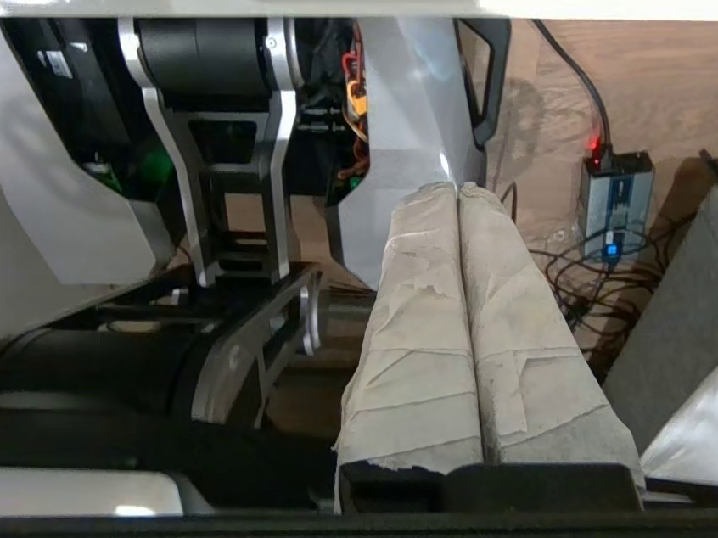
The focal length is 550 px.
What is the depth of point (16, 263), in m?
0.950
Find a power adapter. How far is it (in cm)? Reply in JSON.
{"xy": [618, 174], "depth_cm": 81.4}
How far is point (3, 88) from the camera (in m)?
0.515
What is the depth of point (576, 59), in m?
0.736
